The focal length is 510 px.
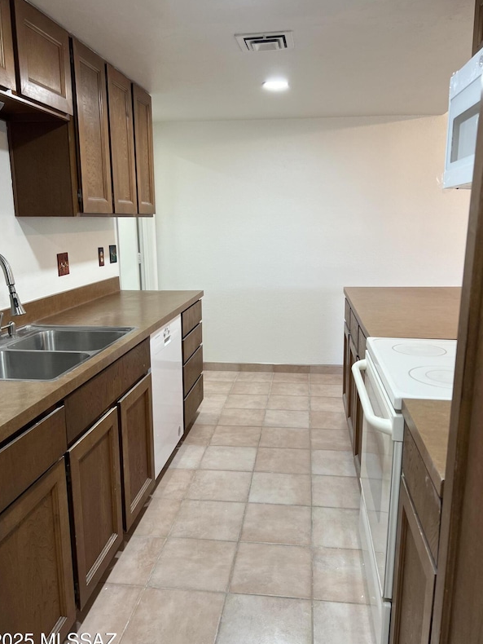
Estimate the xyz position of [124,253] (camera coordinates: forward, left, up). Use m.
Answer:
(4.53, 1.05, 0.62)

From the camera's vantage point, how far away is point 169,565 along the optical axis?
2.11 metres

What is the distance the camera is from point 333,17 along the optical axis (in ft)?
6.88

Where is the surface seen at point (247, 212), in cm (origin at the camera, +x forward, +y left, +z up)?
(450, -5, 97)

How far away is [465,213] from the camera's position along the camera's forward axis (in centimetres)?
431

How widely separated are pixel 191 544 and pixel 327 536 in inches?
24.2

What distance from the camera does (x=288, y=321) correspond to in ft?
15.3

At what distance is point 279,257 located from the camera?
4539mm

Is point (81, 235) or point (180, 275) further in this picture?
point (180, 275)

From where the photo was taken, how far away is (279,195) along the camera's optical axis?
14.6 ft

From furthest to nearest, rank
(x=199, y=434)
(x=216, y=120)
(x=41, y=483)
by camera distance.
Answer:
(x=216, y=120)
(x=199, y=434)
(x=41, y=483)

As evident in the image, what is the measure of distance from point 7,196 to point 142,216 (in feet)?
3.49

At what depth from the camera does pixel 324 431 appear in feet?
11.3

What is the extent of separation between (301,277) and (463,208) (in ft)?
4.76

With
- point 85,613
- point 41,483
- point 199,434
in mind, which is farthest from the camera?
point 199,434

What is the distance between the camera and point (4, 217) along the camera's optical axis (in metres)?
2.28

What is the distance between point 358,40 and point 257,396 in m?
2.64

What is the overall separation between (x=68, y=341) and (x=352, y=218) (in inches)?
113

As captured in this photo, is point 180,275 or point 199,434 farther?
point 180,275

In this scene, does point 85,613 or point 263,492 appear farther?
point 263,492

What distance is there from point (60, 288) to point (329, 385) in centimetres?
249

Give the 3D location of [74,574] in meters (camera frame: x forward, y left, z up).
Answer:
(1.67, 0.56, -0.84)

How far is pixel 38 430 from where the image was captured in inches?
55.4
